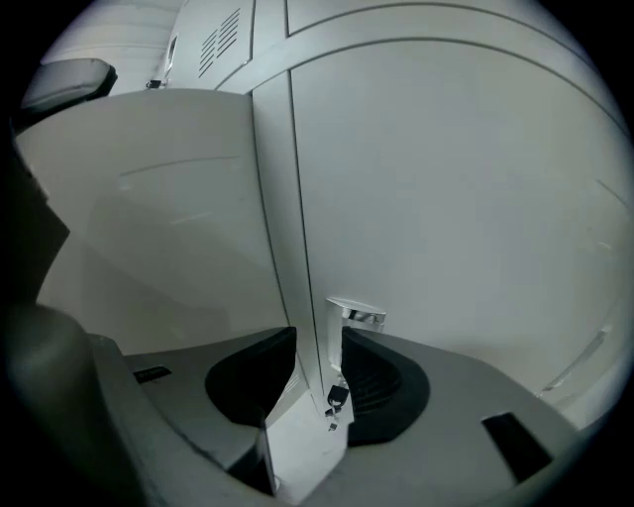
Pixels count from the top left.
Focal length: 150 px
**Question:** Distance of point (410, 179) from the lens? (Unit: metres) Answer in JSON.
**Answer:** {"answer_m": 0.050}

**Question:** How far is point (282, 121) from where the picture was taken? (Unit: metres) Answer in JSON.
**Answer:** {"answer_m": 0.065}

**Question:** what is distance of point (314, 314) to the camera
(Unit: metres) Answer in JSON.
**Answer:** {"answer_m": 0.113}

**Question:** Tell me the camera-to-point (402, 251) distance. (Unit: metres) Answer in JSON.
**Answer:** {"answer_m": 0.063}

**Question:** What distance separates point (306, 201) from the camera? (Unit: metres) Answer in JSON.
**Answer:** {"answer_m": 0.078}

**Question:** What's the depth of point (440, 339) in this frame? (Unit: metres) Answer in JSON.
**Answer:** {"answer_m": 0.068}

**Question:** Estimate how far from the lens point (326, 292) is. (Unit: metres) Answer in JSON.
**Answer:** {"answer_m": 0.097}

